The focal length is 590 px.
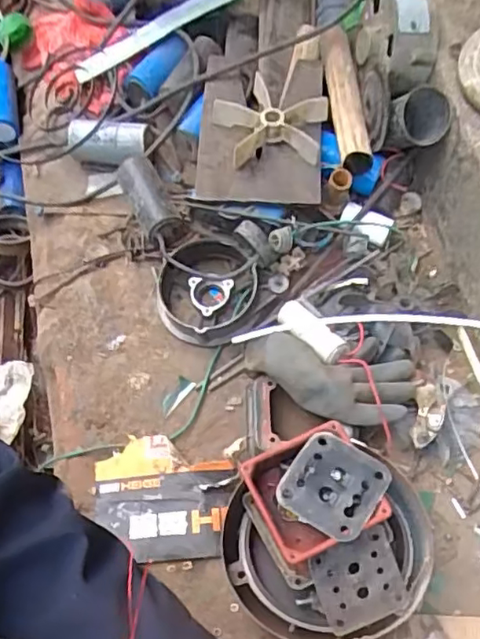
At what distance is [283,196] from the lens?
2.554ft

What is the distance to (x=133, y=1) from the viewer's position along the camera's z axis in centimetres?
104.6

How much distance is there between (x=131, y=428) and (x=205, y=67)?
52.3 centimetres

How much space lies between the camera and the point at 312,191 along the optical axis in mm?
785

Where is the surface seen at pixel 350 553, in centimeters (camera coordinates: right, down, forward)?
(10.2, 21.5, 50.5)

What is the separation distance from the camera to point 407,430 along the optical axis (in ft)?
2.230

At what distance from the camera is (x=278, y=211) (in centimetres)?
77.4

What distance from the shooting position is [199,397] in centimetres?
72.3

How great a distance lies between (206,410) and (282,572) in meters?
0.246

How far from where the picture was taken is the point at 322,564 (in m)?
0.502

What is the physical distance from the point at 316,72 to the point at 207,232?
289mm

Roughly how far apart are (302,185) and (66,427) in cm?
41.5

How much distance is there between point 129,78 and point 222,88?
0.588 ft

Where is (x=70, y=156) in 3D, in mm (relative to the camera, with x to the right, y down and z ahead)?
(-238, -211, 922)

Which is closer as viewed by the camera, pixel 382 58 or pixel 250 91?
pixel 382 58

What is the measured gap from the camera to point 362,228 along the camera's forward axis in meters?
0.791

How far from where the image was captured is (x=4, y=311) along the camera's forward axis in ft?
3.242

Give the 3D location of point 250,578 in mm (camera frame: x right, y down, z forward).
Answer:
(10, 250, 526)

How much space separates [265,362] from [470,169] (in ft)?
1.077
